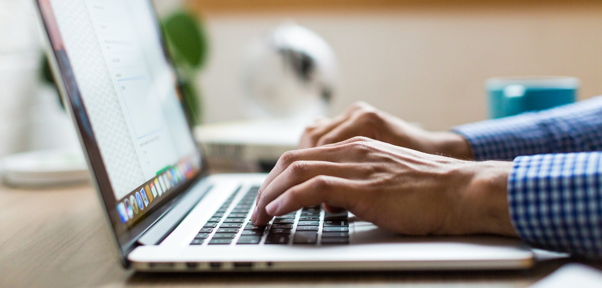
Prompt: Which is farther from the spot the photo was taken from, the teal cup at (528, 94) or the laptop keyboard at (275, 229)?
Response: teal cup

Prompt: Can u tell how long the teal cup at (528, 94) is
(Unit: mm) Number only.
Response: 108

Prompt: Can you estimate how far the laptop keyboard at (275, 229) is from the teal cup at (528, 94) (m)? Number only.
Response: 0.441

